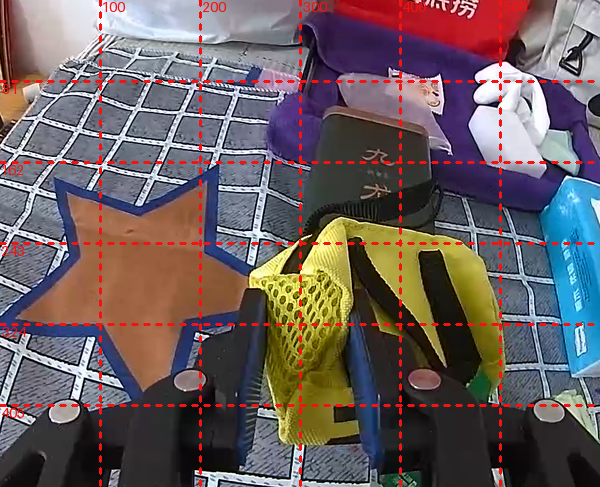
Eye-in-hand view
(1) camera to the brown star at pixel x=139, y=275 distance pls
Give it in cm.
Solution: Depth: 25.2 cm.
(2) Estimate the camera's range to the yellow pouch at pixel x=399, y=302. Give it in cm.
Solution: Its depth is about 13.6 cm.
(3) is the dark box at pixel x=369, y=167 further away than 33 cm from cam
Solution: No
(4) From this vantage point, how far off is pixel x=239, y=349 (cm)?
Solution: Estimated at 9.0 cm.
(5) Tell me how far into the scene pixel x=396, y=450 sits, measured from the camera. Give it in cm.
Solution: Roughly 6.8 cm from the viewpoint.
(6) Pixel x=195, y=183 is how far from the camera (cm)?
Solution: Depth: 30.2 cm.
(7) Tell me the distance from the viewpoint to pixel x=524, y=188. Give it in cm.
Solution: Roughly 31.6 cm from the viewpoint.
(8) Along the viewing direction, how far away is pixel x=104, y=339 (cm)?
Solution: It's 22.4 cm away.
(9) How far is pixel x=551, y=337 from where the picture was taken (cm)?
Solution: It's about 27.0 cm away.
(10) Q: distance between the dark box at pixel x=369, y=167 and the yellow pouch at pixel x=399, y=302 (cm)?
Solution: Roughly 13.4 cm.
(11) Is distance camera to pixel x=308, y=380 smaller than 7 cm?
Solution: No
